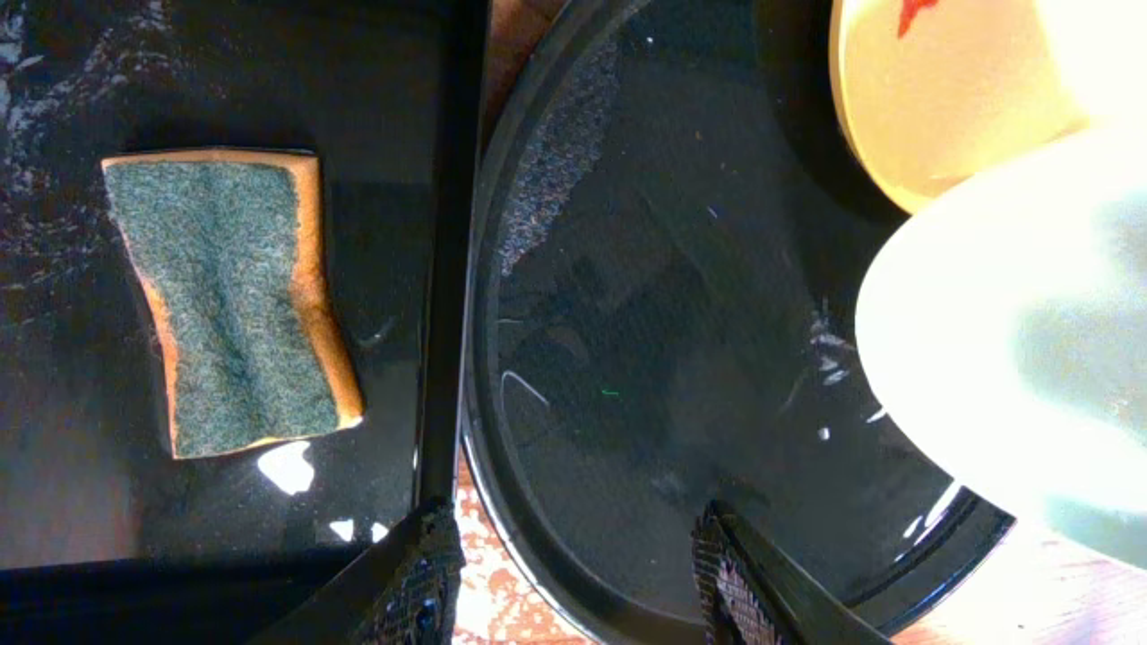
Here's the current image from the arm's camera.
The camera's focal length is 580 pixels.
- the sponge depth: 0.174 m
- the sponge len: 0.090 m
- the tray camera distance: 0.253 m
